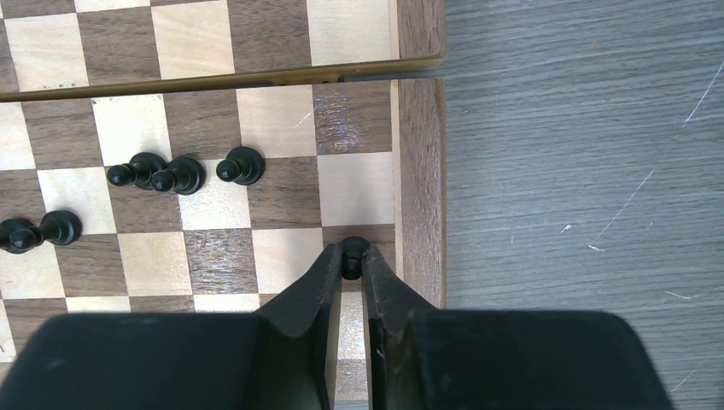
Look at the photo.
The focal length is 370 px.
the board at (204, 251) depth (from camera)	161 mm
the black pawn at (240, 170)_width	17 mm
